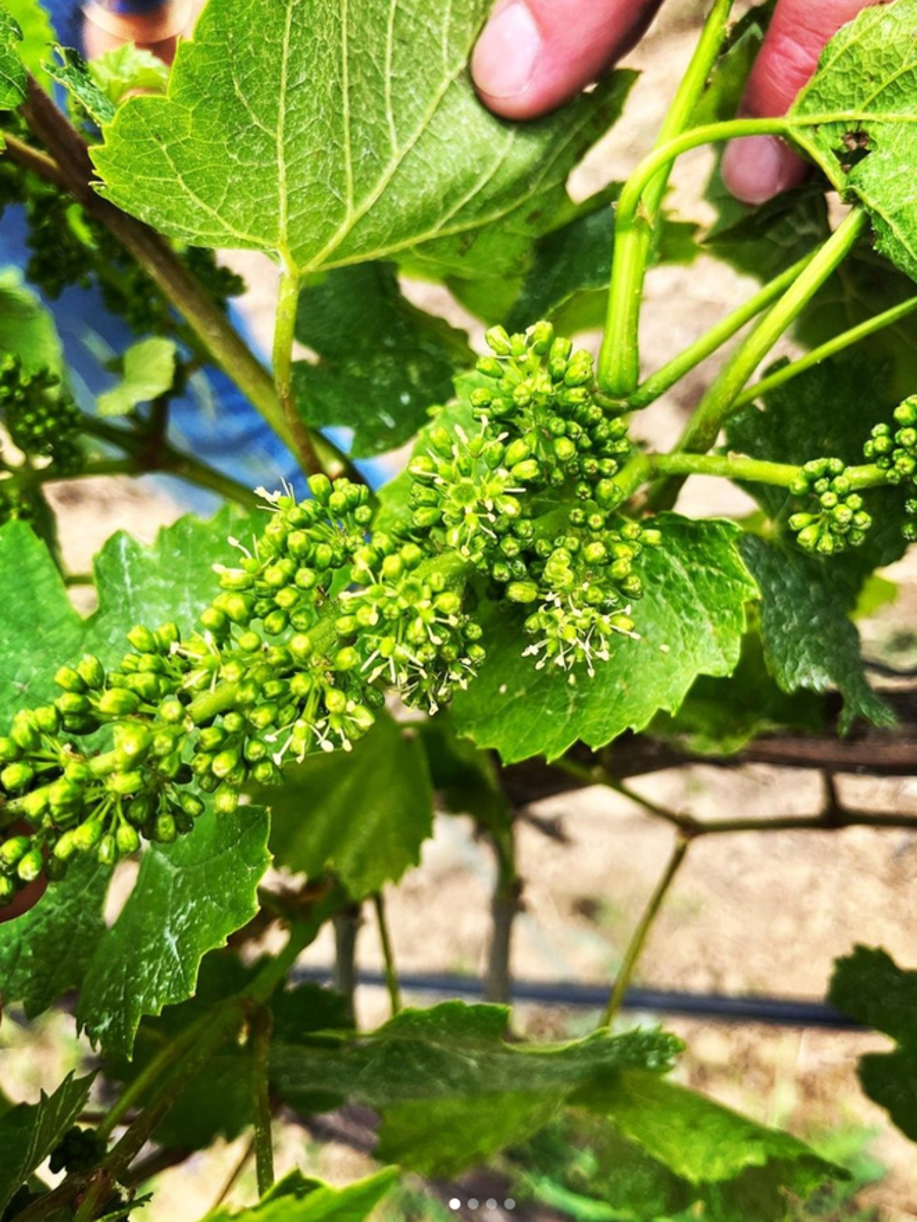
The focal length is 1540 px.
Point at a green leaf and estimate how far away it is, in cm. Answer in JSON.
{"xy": [455, 1079], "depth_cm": 36.6}
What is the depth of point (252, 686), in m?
0.259
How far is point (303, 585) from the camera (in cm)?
26.7
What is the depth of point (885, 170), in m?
0.289
